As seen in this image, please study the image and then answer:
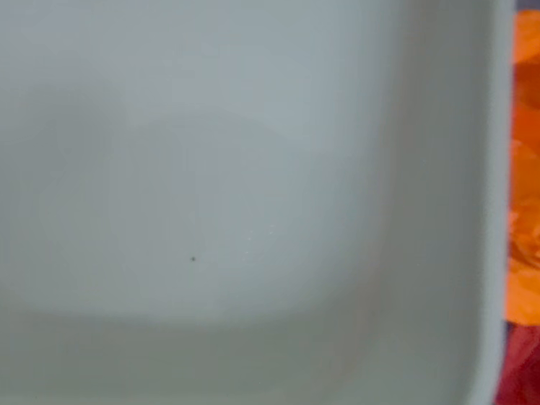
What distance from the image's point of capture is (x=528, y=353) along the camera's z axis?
0.218 meters

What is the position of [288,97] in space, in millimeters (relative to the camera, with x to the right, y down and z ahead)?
(2, -17, 93)

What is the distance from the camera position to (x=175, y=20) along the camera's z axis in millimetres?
86

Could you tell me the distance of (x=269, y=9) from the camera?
91 mm

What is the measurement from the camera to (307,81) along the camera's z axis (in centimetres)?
9.4

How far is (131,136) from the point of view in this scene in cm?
8.6

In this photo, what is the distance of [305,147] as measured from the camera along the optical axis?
95 millimetres

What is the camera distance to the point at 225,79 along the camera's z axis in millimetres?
90

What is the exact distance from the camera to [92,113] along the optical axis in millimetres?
83

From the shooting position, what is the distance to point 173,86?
8.7cm
